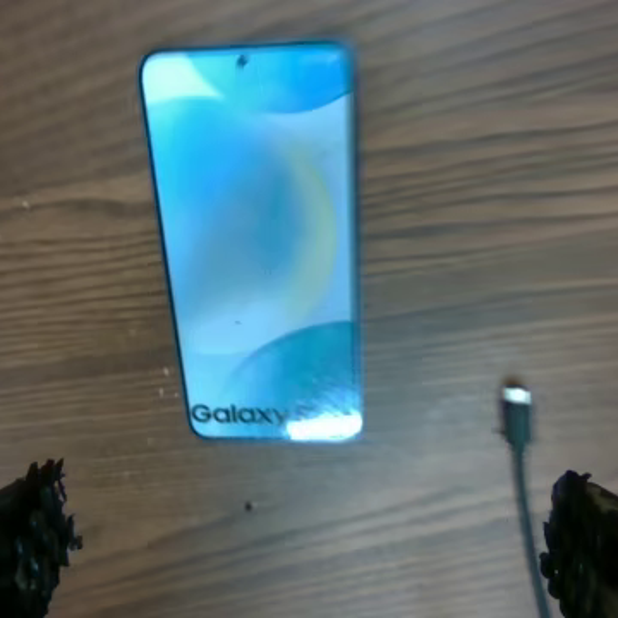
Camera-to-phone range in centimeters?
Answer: From the viewpoint of this photo, the phone is 19.0 centimetres away.
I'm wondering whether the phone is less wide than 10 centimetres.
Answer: yes
